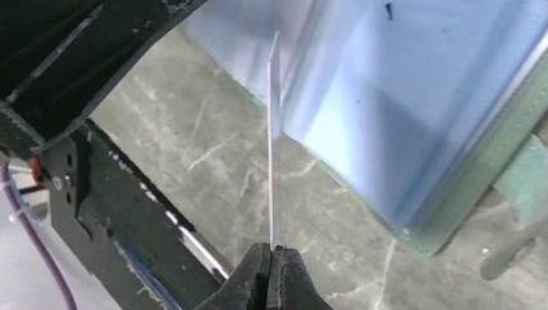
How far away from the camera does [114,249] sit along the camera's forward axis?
386 mm

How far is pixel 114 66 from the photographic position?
0.645ft

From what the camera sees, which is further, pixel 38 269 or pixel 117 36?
pixel 38 269

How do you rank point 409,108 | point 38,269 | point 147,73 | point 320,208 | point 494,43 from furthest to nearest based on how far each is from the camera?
point 38,269
point 147,73
point 320,208
point 409,108
point 494,43

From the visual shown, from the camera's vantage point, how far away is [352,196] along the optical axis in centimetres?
22.5

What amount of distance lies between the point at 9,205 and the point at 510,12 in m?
0.513

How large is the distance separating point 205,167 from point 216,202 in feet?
0.063

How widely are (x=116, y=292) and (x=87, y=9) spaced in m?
0.275

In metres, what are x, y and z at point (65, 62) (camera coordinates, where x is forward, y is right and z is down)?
(0.184, -0.066, -0.029)

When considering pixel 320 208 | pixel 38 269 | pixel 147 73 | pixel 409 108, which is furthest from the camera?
pixel 38 269

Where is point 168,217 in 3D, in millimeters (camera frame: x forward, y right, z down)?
(335, -62, 37)

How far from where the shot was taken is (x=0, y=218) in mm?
585

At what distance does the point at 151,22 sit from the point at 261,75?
6.1 centimetres

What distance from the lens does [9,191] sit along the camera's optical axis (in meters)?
0.514

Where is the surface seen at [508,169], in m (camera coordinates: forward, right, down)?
(0.173, 0.074, 0.005)

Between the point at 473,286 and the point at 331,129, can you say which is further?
the point at 331,129

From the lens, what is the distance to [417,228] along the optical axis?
0.672ft

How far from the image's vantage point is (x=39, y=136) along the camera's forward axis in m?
0.186

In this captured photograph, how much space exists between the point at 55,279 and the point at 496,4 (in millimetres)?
439

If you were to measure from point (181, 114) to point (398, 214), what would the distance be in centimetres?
13.7

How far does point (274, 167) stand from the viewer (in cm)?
25.4

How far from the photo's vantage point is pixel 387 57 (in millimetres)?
188
